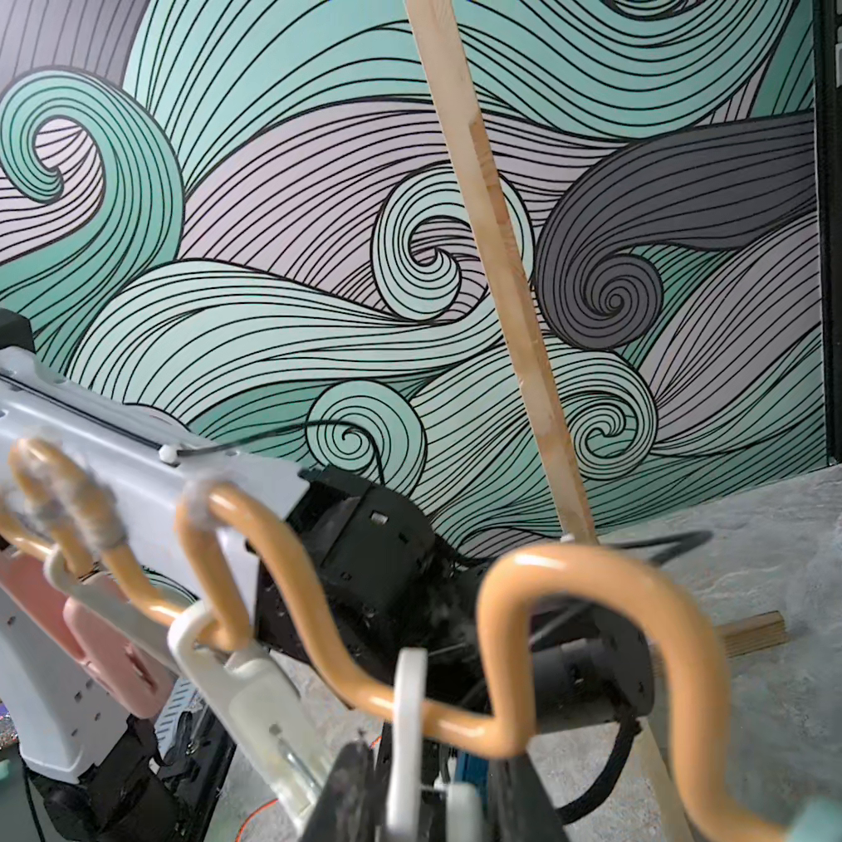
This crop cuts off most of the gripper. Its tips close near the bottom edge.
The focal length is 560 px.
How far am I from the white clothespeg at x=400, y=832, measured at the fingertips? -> 0.014 meters.
